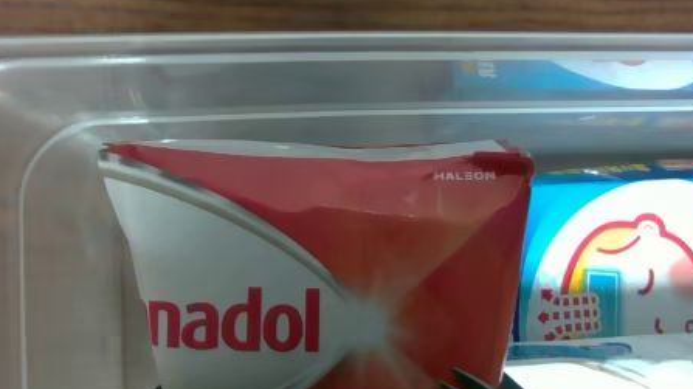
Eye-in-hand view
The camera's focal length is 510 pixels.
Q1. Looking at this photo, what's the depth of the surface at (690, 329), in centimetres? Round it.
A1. 16

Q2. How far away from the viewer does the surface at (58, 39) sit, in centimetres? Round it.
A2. 17

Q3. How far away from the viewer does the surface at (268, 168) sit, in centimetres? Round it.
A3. 7

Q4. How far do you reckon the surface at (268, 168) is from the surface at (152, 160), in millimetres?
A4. 16

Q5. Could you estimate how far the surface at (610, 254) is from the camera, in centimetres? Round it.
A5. 16

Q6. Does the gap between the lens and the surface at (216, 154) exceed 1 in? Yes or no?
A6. Yes

